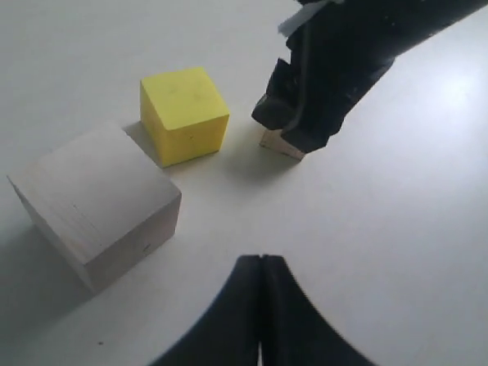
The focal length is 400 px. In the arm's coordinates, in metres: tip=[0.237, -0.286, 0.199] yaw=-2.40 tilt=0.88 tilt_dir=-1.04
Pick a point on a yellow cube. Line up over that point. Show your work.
Yellow cube: pixel (183, 112)
Where the gripper would land: (188, 355)
Offset right in the picture ≈ -0.027 m
Offset up in the picture ≈ 0.185 m
Picture right, in the arm's axes = (cos(yaw), sin(yaw)) = (cos(-2.40), sin(-2.40)) = (-0.737, -0.675)
Picture up, in the arm's axes = (-sin(yaw), cos(yaw)) = (0.675, -0.737)
Move = offset right × picture right + offset up × picture up = -0.027 × (-0.737, -0.675) + 0.185 × (0.675, -0.737) = (0.145, -0.118) m
New position = tip + move = (0.237, -0.286) + (0.145, -0.118) = (0.382, -0.404) m
Distance to move = √(0.145² + (-0.118)²) = 0.187 m
Lined up already (within 0.02 m)? 0.187 ≥ 0.02, so no
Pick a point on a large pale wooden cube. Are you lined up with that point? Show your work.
Large pale wooden cube: pixel (99, 201)
Where the gripper would land: (188, 355)
Offset right in the picture ≈ -0.074 m
Offset up in the picture ≈ 0.085 m
Picture right, in the arm's axes = (cos(yaw), sin(yaw)) = (cos(-2.40), sin(-2.40)) = (-0.737, -0.675)
Picture up, in the arm's axes = (-sin(yaw), cos(yaw)) = (0.675, -0.737)
Move = offset right × picture right + offset up × picture up = -0.074 × (-0.737, -0.675) + 0.085 × (0.675, -0.737) = (0.112, -0.013) m
New position = tip + move = (0.237, -0.286) + (0.112, -0.013) = (0.349, -0.299) m
Distance to move = √(0.112² + (-0.013)²) = 0.113 m
Lined up (within 0.02 m)? 0.113 ≥ 0.02, so no
